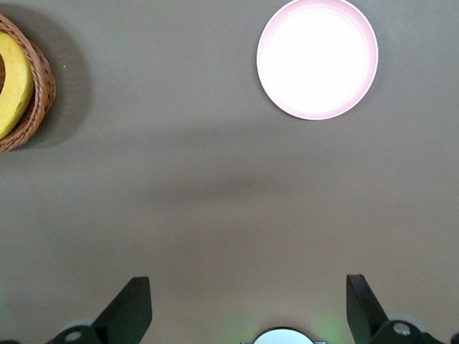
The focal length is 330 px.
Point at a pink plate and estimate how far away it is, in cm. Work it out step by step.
Location: (317, 51)
Edges: (273, 101), (361, 13)
Span in the image = sqrt((361 - 273)^2 + (101 - 13)^2) = 124 px
True span ≈ 19.8 cm
Distance from the camera = focal length * true span / span in the image = 330 * 19.8 / 124 = 52.7 cm
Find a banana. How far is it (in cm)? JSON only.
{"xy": [17, 89], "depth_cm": 54.6}
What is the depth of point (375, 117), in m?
0.58
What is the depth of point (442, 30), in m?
0.54
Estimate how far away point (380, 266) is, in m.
0.65
